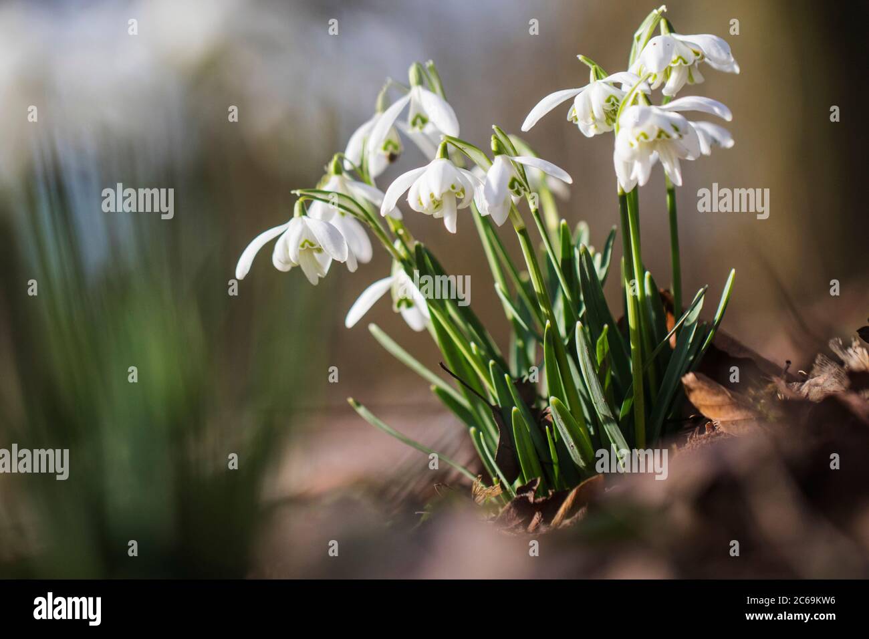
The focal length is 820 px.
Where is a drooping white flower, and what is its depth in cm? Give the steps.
Position in the image: (588, 103)
Opposite edges: (522, 123), (648, 86)
Apparent span = √((648 − 522)² + (123 − 86)²) = 131 px
True span ≈ 3.7 cm
Distance = focal length × true span / apparent span = 820 × 3.7 / 131 = 23.2 cm
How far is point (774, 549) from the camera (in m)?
0.202
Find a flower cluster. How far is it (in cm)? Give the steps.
Position in the image: (637, 107)
Opposite edges: (524, 130), (736, 64)
Apparent span = √((736 − 524)² + (130 − 64)²) = 222 px
True span ≈ 6.3 cm
Distance = focal length × true span / apparent span = 820 × 6.3 / 222 = 23.3 cm
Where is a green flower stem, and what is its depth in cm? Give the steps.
Position in the image: (633, 328)
Opposite edges: (620, 188), (642, 446)
Apparent span = √((642 − 620)² + (446 − 188)²) = 259 px
True span ≈ 8.1 cm
Distance = focal length × true span / apparent span = 820 × 8.1 / 259 = 25.6 cm
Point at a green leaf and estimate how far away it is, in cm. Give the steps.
Position in the image: (674, 373)
Opposite edges: (651, 441), (701, 298)
Apparent span = √((701 − 651)² + (441 − 298)²) = 151 px
True span ≈ 4.9 cm
Distance = focal length × true span / apparent span = 820 × 4.9 / 151 = 26.6 cm
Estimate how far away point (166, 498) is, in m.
0.211
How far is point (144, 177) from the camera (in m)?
0.228
